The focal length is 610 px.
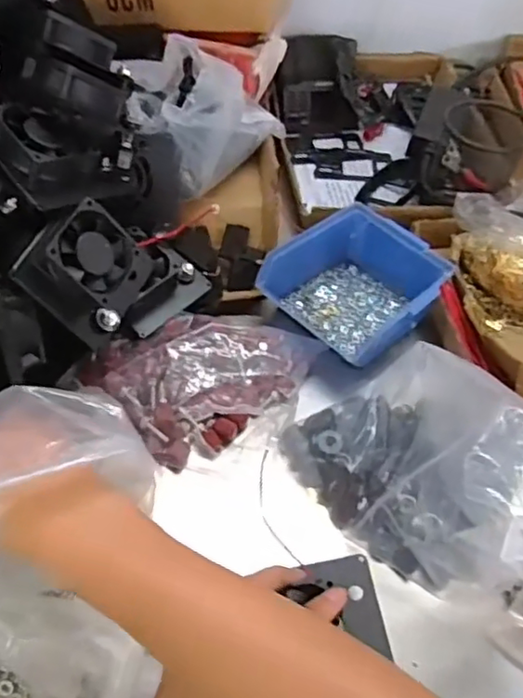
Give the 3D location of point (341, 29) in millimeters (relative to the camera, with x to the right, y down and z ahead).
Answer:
(102, -416, 849)

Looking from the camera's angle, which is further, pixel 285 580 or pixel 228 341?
pixel 228 341

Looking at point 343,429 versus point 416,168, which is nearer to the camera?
point 343,429

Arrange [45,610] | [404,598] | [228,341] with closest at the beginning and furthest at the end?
[45,610], [404,598], [228,341]

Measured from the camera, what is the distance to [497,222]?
23.98 inches

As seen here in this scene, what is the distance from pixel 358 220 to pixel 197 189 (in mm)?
155

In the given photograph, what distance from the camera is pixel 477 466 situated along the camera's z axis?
1.110 feet

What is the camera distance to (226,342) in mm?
515

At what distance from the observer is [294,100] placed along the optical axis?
75.6 cm

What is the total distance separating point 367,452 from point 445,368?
0.085 metres

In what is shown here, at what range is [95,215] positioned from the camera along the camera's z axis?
0.456 m

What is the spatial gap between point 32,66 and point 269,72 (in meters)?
0.317

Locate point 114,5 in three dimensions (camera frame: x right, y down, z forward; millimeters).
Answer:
(-156, -353, 662)

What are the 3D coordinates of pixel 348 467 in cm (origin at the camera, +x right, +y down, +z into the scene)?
(6.5, 9.5, 46.3)

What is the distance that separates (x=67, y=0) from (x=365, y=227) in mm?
317

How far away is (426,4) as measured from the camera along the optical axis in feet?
2.703

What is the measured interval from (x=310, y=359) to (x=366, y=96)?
415 mm

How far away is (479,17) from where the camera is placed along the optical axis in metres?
0.826

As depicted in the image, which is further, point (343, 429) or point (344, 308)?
point (344, 308)

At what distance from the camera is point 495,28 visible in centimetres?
83.0

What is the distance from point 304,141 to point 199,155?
0.247 m

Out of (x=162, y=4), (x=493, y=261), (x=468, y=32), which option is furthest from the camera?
(x=468, y=32)

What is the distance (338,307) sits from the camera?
0.593m
